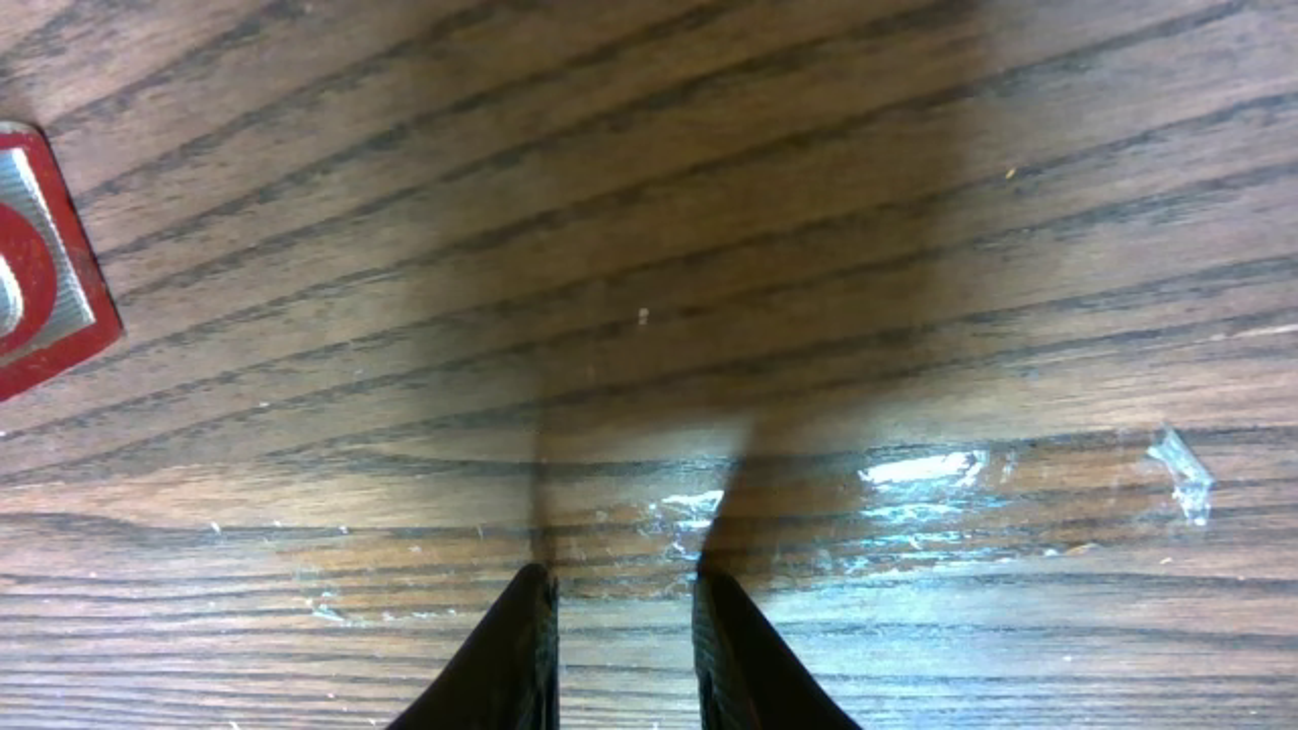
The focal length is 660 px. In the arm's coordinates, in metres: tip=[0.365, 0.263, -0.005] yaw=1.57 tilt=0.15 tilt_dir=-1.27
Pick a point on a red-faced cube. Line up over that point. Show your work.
Red-faced cube: pixel (61, 325)
Spot straight below the gripper: (645, 584)
Gap right in the picture: about -0.076 m
Gap up in the picture: about 0.039 m
Picture right, in the arm's axes = (cos(yaw), sin(yaw)) = (cos(1.57), sin(1.57)) = (0.001, 1.000)
Picture up, in the arm's axes = (-sin(yaw), cos(yaw)) = (-1.000, 0.001)
Move = gap right * picture right + gap up * picture up = -0.076 * (0.001, 1.000) + 0.039 * (-1.000, 0.001) = (-0.039, -0.076) m
Goal = tip + move = (0.365, 0.263) + (-0.039, -0.076) = (0.326, 0.187) m
Distance to move = sqrt((-0.039)^2 + (-0.076)^2) = 0.085 m
Lined up before the move (within 0.02 m)? 0.085 >= 0.02, so no
